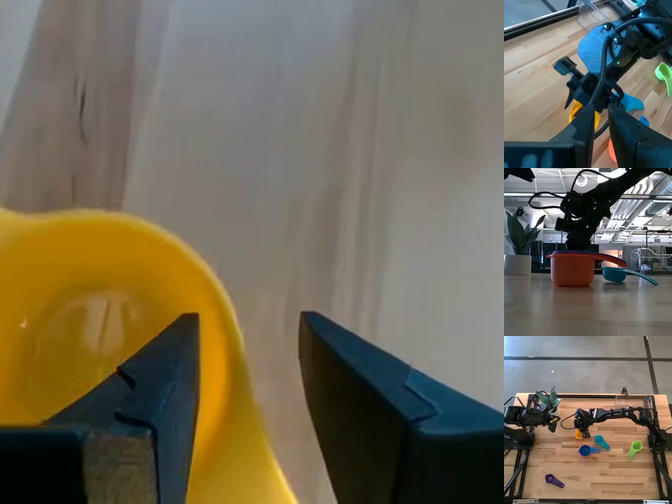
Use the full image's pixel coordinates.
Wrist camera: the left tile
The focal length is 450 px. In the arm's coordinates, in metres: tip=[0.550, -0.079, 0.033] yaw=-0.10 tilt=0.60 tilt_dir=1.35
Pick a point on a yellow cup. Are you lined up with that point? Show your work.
Yellow cup: pixel (70, 336)
Where the gripper would land if lowered vertically: (238, 339)
Offset right in the image: about -0.050 m
Offset up in the image: about 0.000 m
Image right, in the arm's axes = (cos(yaw), sin(yaw)) = (cos(-0.10), sin(-0.10)) = (0.995, -0.100)
Image up, in the arm's axes = (-sin(yaw), cos(yaw)) = (0.100, 0.995)
Move = offset right * image right + offset up * image up = -0.050 * (0.995, -0.100) + 0.000 * (0.100, 0.995) = (-0.050, 0.005) m
Goal = tip + move = (0.550, -0.079) + (-0.050, 0.005) = (0.500, -0.074) m
Distance to move = sqrt((-0.050)^2 + 0.005^2) = 0.050 m
Lined up (within 0.02 m)? 0.050 >= 0.02, so no
